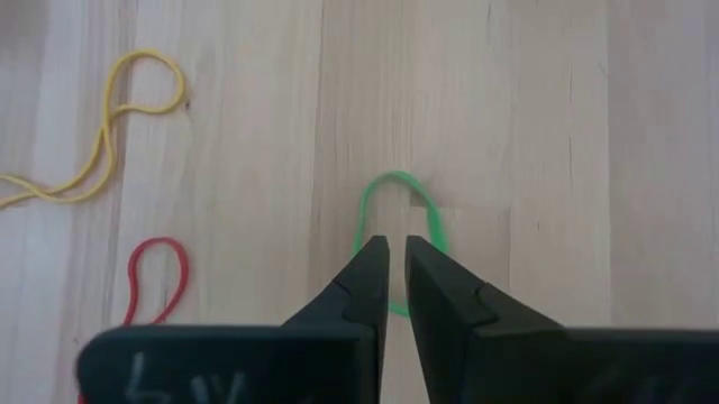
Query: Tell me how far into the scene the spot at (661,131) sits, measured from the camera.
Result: Roughly 17.3 cm from the viewpoint.
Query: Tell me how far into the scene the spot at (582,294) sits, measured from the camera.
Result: Roughly 16.7 cm from the viewpoint.
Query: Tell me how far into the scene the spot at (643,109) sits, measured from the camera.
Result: Roughly 17.4 cm from the viewpoint.
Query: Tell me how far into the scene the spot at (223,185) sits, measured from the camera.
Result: Roughly 17.5 cm from the viewpoint.
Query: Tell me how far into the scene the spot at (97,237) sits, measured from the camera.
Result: Roughly 17.4 cm from the viewpoint.
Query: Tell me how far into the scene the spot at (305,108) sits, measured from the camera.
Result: Roughly 17.7 cm from the viewpoint.
